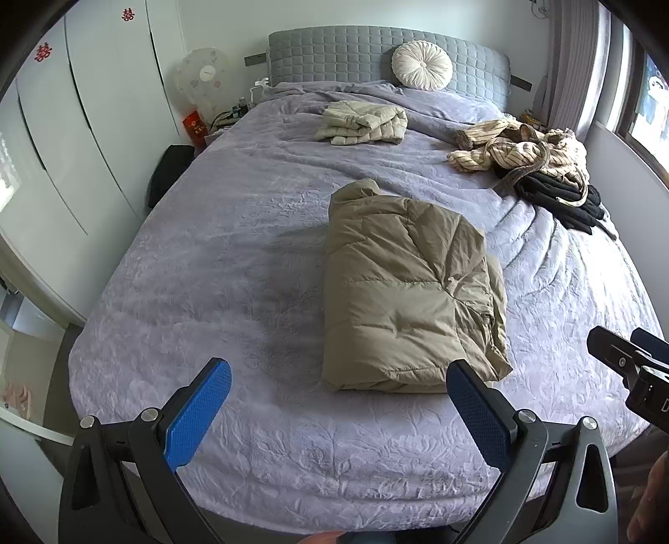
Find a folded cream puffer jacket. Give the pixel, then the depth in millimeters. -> (362, 121), 824mm
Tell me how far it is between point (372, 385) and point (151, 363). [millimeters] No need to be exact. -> About 403mm.
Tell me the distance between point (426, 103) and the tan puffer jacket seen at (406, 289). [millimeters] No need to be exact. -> Roughly 1326mm in a straight line.
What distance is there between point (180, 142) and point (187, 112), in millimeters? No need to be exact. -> My estimate is 251mm.
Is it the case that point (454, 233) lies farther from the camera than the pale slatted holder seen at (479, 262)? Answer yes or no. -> The camera can't see the pale slatted holder from here.
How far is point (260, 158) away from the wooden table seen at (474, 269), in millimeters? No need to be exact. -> No wooden table in view, so I can't say.
